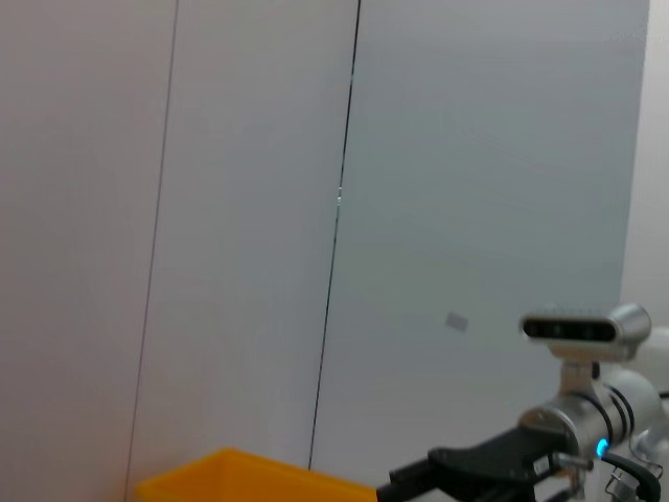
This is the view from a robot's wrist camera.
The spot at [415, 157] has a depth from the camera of 94cm.
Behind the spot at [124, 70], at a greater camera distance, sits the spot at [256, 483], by 9cm.
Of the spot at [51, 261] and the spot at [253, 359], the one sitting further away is the spot at [253, 359].
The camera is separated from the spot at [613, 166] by 85cm.
